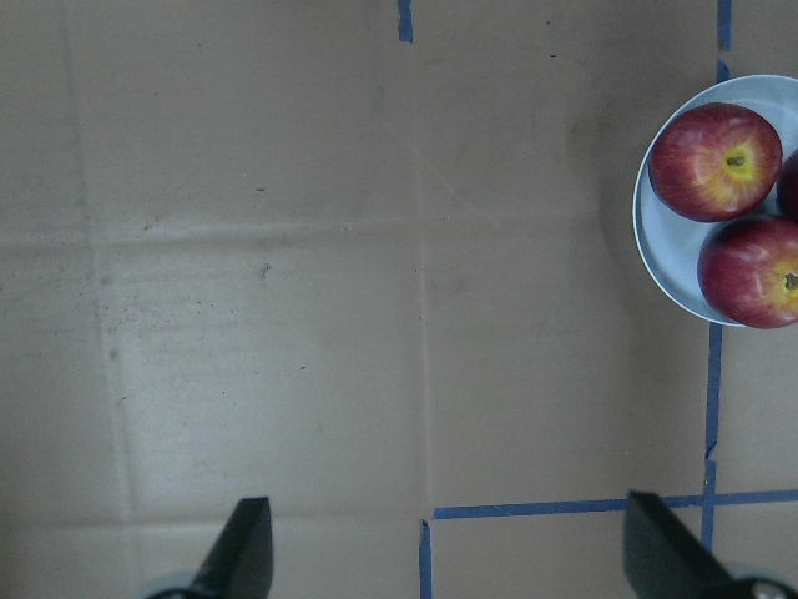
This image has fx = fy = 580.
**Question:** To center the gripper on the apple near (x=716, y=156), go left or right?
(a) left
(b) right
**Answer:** b

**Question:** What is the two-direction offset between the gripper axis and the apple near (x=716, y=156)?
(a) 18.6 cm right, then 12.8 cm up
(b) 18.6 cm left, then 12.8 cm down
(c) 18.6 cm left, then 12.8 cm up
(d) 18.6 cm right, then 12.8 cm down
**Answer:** a

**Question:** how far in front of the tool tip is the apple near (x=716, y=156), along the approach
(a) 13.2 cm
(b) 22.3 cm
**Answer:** b

